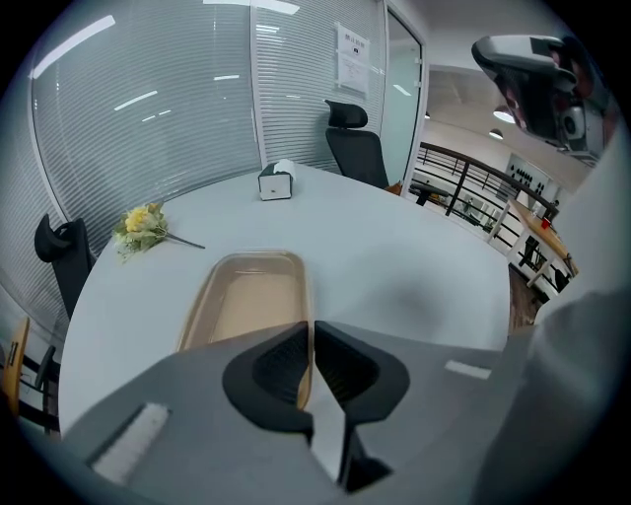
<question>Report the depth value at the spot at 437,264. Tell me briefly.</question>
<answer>Somewhere near 21.4 cm.</answer>
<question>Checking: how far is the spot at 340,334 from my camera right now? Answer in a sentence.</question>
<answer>I'd estimate 8.3 cm.</answer>
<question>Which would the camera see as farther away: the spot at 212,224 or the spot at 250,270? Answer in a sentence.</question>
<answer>It would be the spot at 212,224.</answer>
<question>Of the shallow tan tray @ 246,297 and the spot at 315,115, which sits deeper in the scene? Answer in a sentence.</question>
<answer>The spot at 315,115 is further.</answer>
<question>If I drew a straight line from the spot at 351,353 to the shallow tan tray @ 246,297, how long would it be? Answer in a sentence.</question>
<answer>The distance is about 15.0 cm.</answer>
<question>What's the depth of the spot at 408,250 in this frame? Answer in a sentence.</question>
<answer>The depth is 24.3 cm.</answer>
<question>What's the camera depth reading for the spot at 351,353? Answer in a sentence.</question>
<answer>Its depth is about 6.7 cm.</answer>
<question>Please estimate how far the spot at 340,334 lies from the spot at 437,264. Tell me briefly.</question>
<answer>Around 24.1 cm, point to point.</answer>
